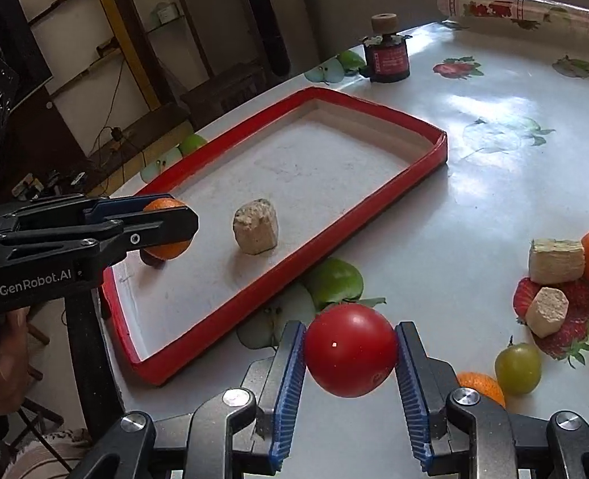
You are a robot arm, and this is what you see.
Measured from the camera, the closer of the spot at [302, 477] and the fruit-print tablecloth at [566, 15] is the spot at [302, 477].
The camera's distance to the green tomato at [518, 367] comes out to 14 cm.
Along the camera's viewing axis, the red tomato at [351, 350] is 10 cm out.
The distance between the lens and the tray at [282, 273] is 23 cm.
